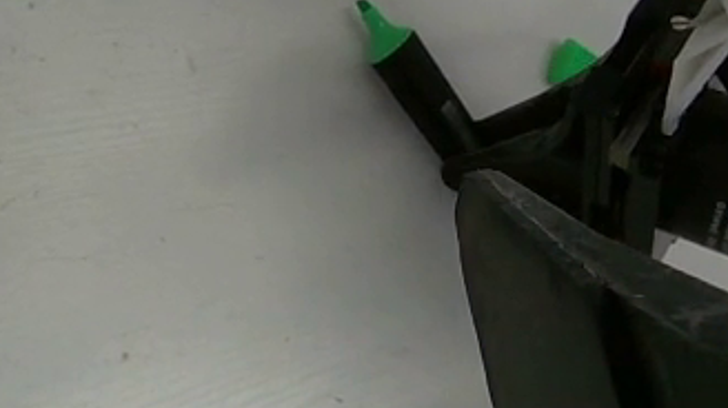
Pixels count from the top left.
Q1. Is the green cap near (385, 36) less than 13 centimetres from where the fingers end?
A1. nope

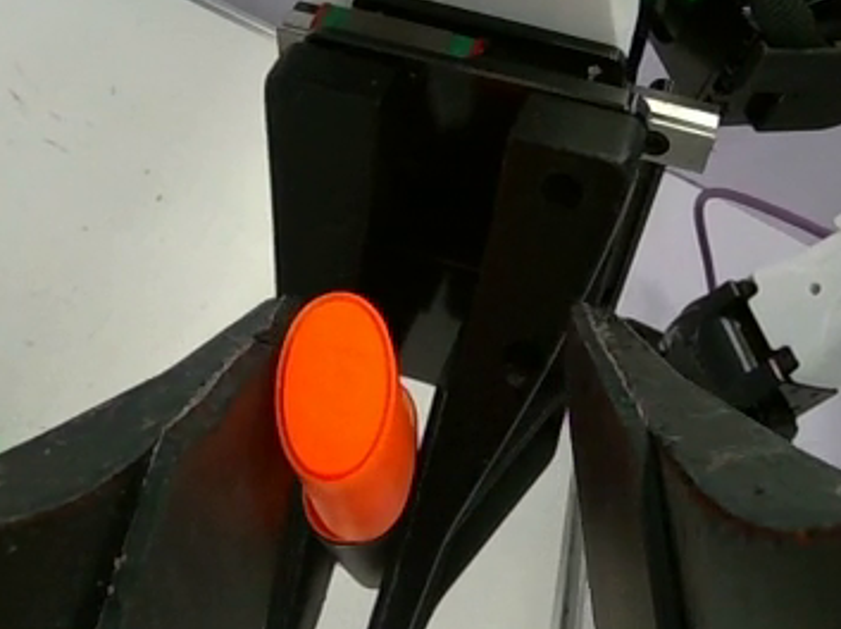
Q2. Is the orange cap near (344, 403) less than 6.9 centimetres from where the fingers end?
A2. yep

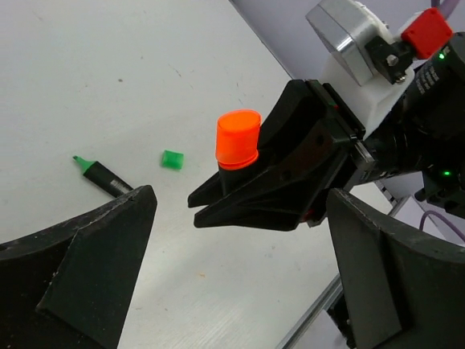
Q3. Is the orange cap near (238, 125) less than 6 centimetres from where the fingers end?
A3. yep

